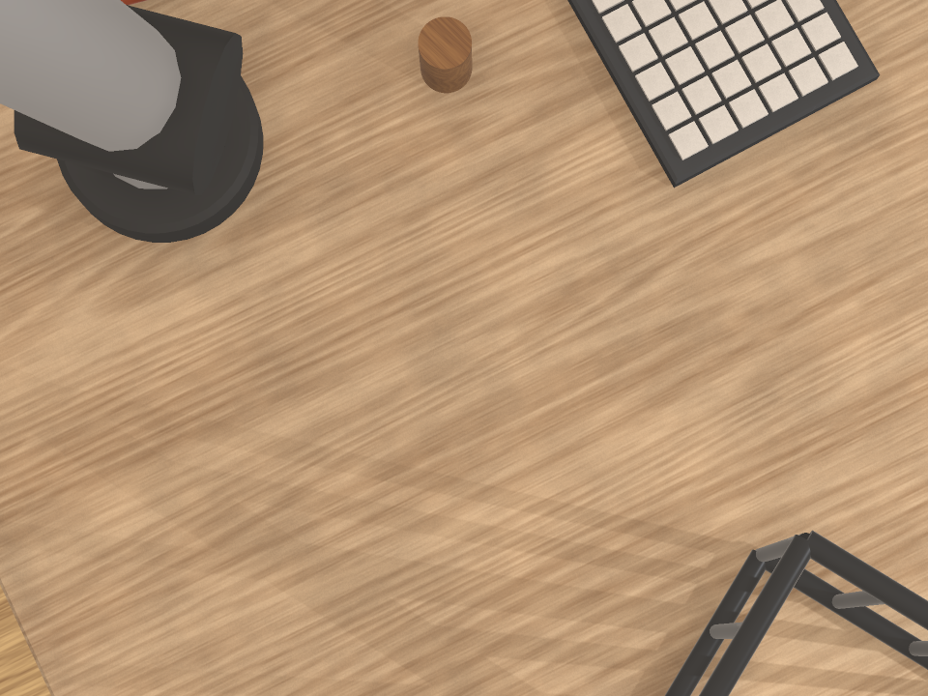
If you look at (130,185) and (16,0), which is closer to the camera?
(16,0)

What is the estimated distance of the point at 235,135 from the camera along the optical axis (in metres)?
1.160

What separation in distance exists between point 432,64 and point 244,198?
131 mm

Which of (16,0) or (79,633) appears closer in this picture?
(16,0)

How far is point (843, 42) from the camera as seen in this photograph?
118.4 cm

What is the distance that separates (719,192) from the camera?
119.0cm

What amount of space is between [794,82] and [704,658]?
32.1 cm

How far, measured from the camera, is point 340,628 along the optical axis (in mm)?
1158

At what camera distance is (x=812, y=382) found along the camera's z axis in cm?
117.5

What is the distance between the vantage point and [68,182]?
45.68 inches

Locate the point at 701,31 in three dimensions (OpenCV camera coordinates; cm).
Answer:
(13.2, -17.6, 118.5)

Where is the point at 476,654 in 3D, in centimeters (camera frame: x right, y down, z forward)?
(0.7, 16.6, 115.5)

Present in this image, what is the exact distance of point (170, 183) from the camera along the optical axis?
1065 millimetres

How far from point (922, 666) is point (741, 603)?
102mm

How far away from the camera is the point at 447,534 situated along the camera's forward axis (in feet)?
3.820

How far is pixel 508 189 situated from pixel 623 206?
6.5 centimetres

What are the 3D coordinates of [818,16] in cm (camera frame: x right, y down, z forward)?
(19.7, -18.4, 118.6)

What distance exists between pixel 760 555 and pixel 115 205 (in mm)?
394

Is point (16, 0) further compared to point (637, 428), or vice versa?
point (637, 428)

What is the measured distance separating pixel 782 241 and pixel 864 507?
153 millimetres

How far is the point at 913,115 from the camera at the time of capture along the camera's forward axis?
119.5cm
